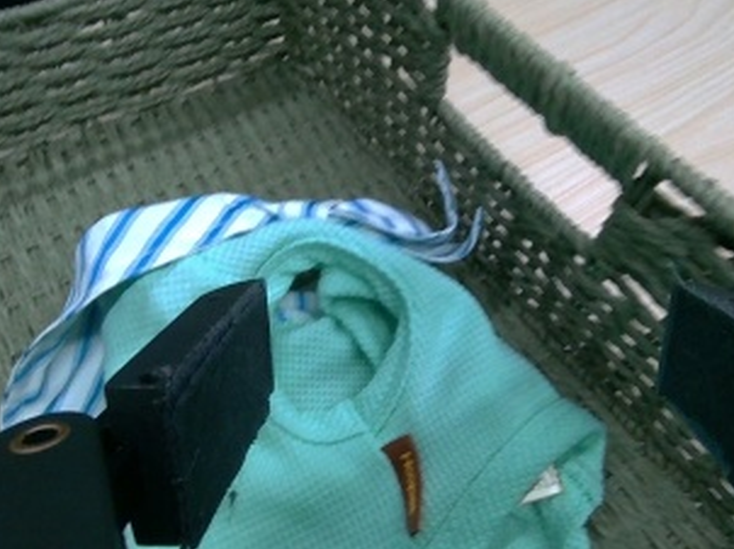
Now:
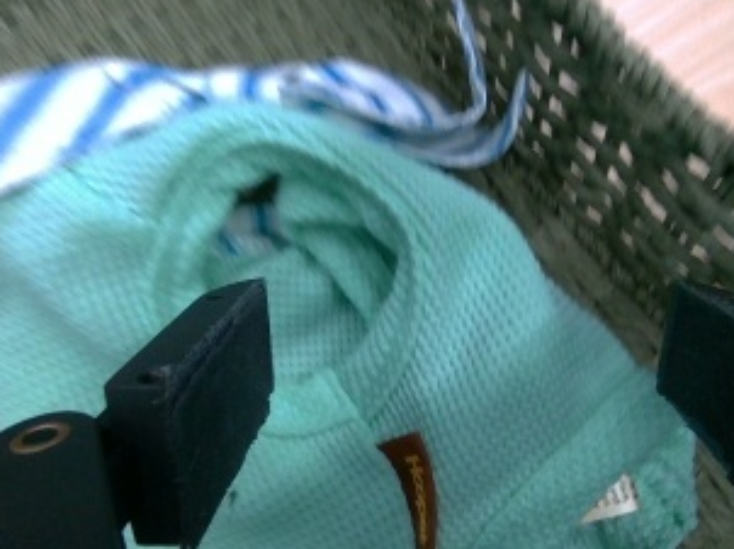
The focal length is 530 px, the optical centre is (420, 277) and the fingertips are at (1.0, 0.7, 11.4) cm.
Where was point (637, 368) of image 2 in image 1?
[560, 397]
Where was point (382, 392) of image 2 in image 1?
[386, 410]
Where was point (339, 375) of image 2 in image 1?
[355, 402]
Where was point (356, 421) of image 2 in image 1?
[366, 433]
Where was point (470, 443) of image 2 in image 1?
[446, 440]
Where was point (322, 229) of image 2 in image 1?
[348, 302]
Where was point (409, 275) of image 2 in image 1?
[406, 328]
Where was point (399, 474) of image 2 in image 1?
[396, 469]
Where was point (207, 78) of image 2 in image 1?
[281, 206]
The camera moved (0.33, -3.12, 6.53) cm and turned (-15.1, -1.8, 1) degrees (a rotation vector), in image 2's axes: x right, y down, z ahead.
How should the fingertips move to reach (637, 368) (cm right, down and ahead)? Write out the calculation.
Same point in image 1: (560, 397)
Lens distortion: small
With the camera's turn undone = (560, 397) rotated by (15.1, 1.8, -1) degrees = (575, 253)
Parallax in y = 253 - 368 = -115 px
Pixels from centre = 253 - 277 = -24 px
Depth = (focal length × move down - pixels from centre × move ahead) / parallax = (530 × (-3.12) - (-24) × 6.53) / (-115) = (-1653.6 - (-156.72)) / (-115) = -1496.88 / (-115) = 13.0 cm
Right of the camera = (x - centre x) × depth / focal length = (637 - 420) × 13.0 / 530 = 5.3 cm
Down from the camera = (y - centre y) × depth / focal length = (368 - 277) × 13.0 / 530 = 2.2 cm
From the fingertips = (right, down, depth) - fingertips = (5.3, 2.2, 13.0) - (1.0, 0.7, 11.4) = (4.3, 1.5, 1.6) cm
Between the fingers? no
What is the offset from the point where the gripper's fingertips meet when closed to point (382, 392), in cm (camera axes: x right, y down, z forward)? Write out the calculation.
Same point in image 1: (386, 410)
Lens distortion: small
With the camera's turn undone = (386, 410) rotated by (15.1, 1.8, -1) degrees = (405, 268)
Parallax in y = 268 - 392 = -124 px
Pixels from centre = 268 - 277 = -9 px
Depth = (focal length × move down - pixels from centre × move ahead) / parallax = (530 × (-3.12) - (-9) × 6.53) / (-124) = (-1653.6 - (-58.77)) / (-124) = -1594.83 / (-124) = 12.9 cm
Right of the camera = (x - centre x) × depth / focal length = (382 - 420) × 12.9 / 530 = -0.9 cm
Down from the camera = (y - centre y) × depth / focal length = (392 - 277) × 12.9 / 530 = 2.8 cm
From the fingertips = (right, down, depth) - fingertips = (-0.9, 2.8, 12.9) - (1.0, 0.7, 11.4) = (-1.9, 2.1, 1.5) cm
Between the fingers? no
